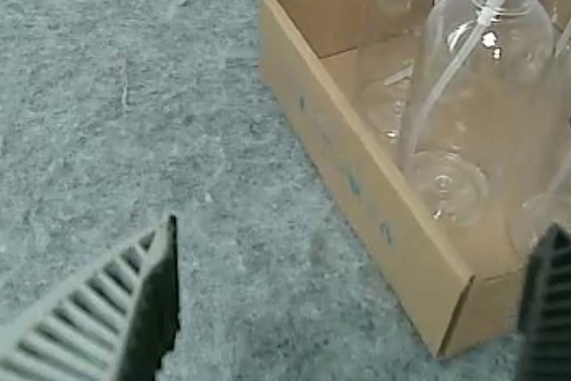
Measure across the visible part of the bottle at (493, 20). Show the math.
Physical size ≈ 3.9 cm
Edge pixels: (439, 5), (553, 37)
Size in pixels = √((553 - 439)² + (37 - 5)²) = 118 px
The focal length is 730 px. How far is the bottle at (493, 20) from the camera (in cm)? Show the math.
Distance = focal length · physical size / size in pixels = 730 · 3.9 / 118 = 24.1 cm
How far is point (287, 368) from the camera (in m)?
0.269
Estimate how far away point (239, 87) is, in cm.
36.5
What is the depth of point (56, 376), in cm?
8.9
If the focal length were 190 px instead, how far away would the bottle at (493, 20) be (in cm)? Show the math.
Distance = focal length · physical size / size in pixels = 190 · 3.9 / 118 = 6.3 cm
